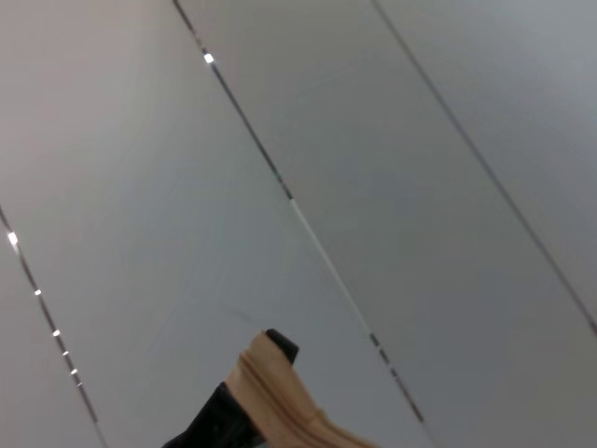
Tell me the distance between the camera and the surface at (x=78, y=77). A rough figure will do.
=> 35 inches
Give me the range from the camera to the surface at (x=533, y=277). A rough figure will do.
=> 32 inches
Need depth of the surface at (x=333, y=180) from the camera. A rough figure will do.
=> 35 inches
